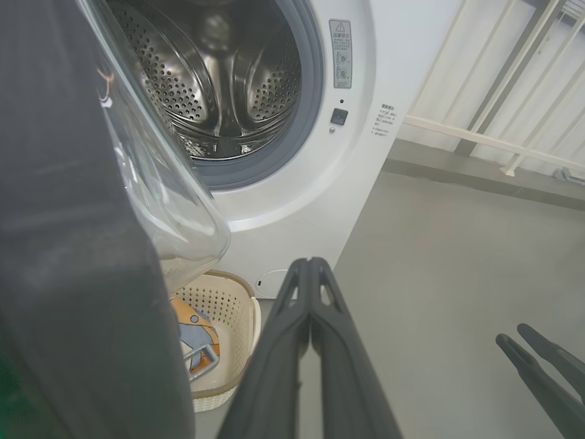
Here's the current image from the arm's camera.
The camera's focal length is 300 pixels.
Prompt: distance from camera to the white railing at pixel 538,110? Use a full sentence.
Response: The distance between the lens and the white railing at pixel 538,110 is 1299 millimeters.

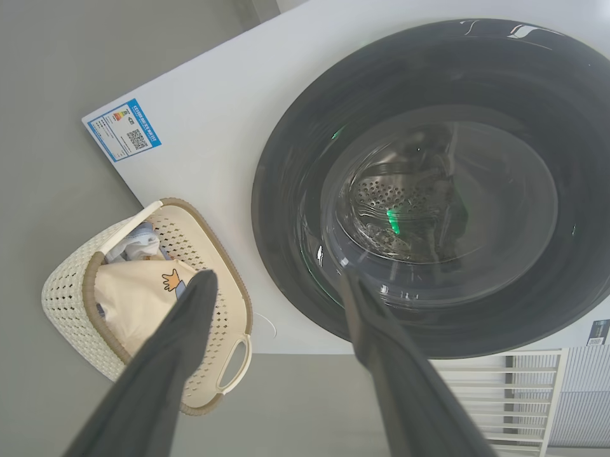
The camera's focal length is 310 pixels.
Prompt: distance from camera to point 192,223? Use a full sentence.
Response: The distance between the lens and point 192,223 is 465 millimeters.

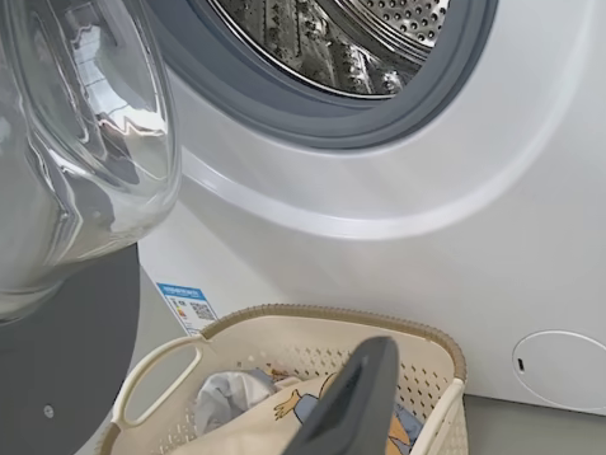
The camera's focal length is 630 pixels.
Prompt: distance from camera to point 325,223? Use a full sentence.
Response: The distance between the lens and point 325,223 is 557 millimeters.

